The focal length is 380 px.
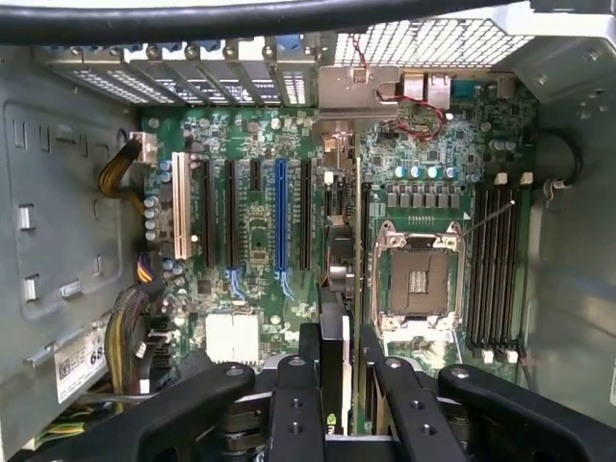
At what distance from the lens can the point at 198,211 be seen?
1.038 ft

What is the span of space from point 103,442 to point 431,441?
0.064 m

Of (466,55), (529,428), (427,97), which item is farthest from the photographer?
(427,97)

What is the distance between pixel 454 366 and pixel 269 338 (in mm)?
238

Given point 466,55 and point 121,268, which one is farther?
point 121,268

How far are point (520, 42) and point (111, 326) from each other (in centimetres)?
30.5

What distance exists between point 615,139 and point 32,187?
0.336m

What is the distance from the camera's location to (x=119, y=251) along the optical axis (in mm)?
295

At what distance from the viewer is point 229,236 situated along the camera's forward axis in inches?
12.21

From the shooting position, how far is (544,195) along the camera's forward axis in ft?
0.979

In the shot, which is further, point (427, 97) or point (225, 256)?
point (225, 256)

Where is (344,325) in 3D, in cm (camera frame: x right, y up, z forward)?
(1.3, -3.3, 13.6)

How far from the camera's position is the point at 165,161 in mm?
306

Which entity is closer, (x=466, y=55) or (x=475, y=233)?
(x=466, y=55)

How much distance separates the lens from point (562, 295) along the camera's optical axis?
0.273 meters

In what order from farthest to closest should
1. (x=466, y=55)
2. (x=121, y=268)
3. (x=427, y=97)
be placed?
1. (x=121, y=268)
2. (x=427, y=97)
3. (x=466, y=55)

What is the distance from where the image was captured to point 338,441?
0.263 ft

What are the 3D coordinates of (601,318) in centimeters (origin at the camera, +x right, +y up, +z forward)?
(18.4, -5.2, 23.5)

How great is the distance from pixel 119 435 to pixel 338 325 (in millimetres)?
79

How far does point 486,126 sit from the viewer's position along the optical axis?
304 millimetres

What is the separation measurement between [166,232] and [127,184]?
50mm

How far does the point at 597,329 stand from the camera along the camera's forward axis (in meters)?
0.238

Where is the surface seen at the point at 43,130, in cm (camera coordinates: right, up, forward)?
(-14.7, 5.9, 20.9)
